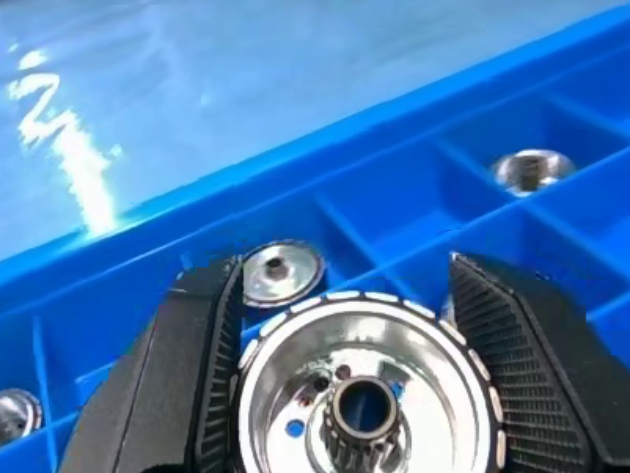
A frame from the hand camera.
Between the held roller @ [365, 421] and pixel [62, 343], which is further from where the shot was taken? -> pixel [62, 343]
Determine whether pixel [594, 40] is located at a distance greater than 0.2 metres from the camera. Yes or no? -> Yes
